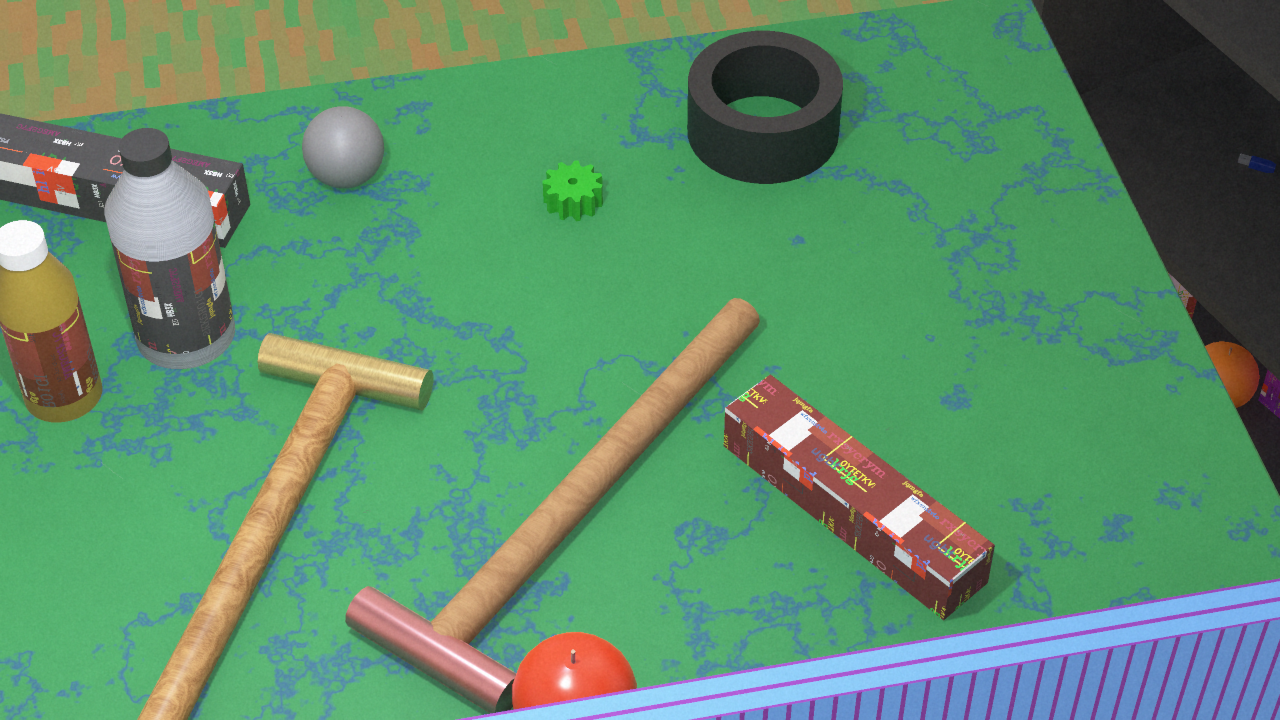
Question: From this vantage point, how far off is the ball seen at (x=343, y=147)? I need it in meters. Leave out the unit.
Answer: 1.55

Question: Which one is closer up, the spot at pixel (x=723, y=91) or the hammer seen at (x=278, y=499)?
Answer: hammer seen at (x=278, y=499)

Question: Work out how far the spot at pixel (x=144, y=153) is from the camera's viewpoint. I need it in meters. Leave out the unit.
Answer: 1.37

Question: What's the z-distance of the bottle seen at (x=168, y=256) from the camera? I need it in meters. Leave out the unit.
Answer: 1.40

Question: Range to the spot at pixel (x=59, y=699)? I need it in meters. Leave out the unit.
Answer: 1.30

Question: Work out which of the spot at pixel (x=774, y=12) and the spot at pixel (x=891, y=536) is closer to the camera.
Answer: spot at pixel (x=891, y=536)

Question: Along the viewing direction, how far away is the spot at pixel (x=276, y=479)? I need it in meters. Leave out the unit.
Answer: 1.38

